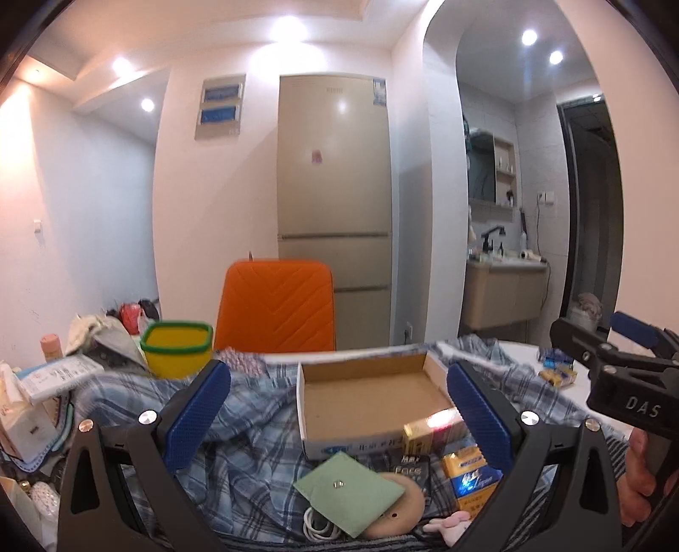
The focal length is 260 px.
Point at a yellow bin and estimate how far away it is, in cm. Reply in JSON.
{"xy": [168, 353], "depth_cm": 35.8}
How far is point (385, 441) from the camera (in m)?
0.276
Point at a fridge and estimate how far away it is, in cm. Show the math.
Pixel: (333, 169)
Edges: (277, 212), (391, 211)
Size in pixels = √((391 − 277)² + (212 − 211)²) = 114 px
Actual size ≈ 51.1 cm
Distance = focal length × actual size ÷ size in pixels = 260 × 51.1 ÷ 114 = 116.5 cm
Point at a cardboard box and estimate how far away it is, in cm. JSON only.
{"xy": [354, 407], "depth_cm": 37.4}
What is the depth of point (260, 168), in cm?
147.1
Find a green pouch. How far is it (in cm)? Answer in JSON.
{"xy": [350, 495], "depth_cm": 18.8}
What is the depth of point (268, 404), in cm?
34.9
